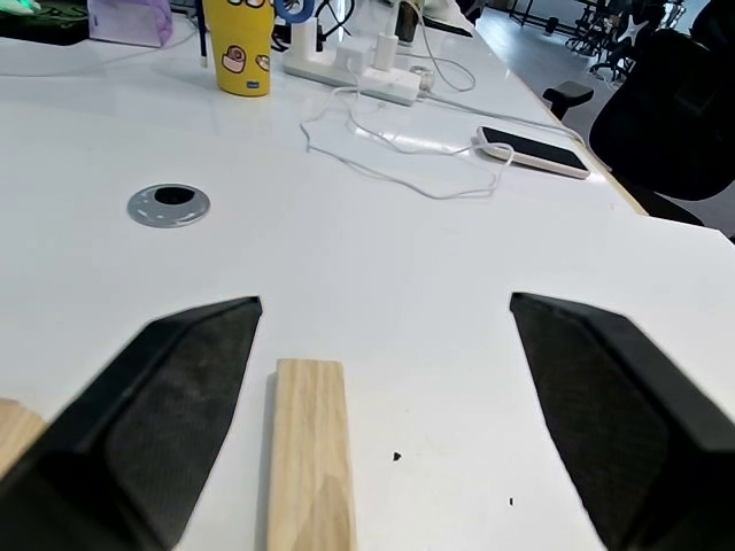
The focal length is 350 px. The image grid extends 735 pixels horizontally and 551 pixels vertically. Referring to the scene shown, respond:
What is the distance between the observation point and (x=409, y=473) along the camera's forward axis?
18.7cm

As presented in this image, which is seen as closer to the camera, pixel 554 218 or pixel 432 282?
pixel 432 282

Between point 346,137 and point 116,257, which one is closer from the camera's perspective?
point 116,257

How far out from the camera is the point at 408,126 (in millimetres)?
523

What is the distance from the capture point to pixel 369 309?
0.855 ft

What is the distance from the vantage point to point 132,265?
0.245 meters

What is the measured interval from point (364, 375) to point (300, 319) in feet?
0.198

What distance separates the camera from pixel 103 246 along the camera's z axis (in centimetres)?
25.2

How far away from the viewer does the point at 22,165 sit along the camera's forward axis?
29.5cm

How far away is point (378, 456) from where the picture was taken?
0.622 feet

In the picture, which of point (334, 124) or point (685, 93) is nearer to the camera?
point (334, 124)

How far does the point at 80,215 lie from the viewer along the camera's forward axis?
10.57 inches

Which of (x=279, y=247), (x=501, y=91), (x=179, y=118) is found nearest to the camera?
(x=279, y=247)

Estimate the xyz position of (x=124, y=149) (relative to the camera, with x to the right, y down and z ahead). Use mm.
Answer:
(-241, -140, 340)

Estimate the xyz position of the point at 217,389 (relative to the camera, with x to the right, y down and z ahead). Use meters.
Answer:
(-0.033, 0.021, 0.074)

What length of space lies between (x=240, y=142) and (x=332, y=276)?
0.745 ft

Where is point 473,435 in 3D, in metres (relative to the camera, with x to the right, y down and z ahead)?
(0.061, 0.085, 0.208)

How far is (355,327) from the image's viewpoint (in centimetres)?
24.7

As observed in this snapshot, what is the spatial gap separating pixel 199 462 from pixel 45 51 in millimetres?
690

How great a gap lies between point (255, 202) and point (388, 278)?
0.145 metres

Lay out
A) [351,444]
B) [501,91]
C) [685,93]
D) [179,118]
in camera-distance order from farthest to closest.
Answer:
[685,93], [501,91], [179,118], [351,444]

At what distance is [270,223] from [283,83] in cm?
36.5
